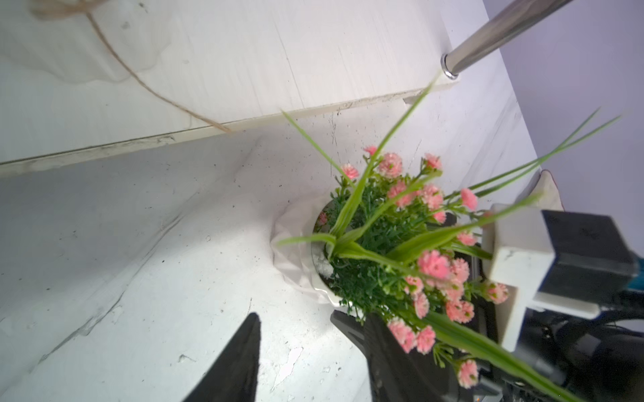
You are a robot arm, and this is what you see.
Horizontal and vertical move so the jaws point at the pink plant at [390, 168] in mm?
right: 37, up: 49
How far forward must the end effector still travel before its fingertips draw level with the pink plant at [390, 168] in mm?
46
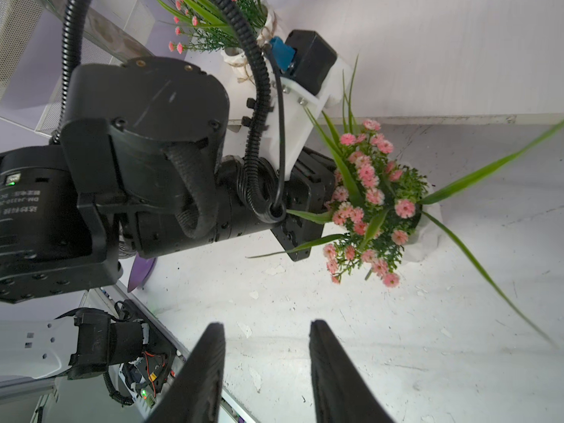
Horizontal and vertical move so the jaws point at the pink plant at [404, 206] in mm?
right: 93, up: 2
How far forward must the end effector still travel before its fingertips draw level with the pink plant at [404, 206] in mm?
88
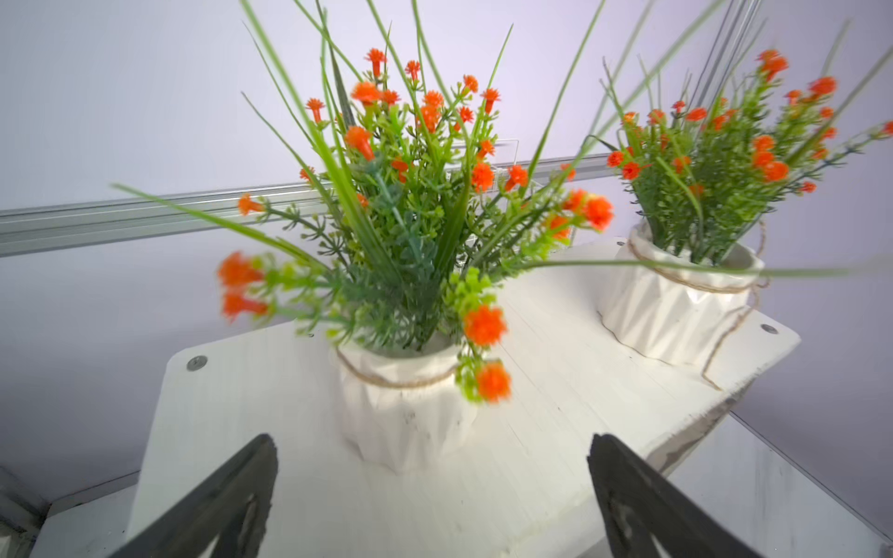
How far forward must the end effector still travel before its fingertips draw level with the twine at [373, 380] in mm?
45
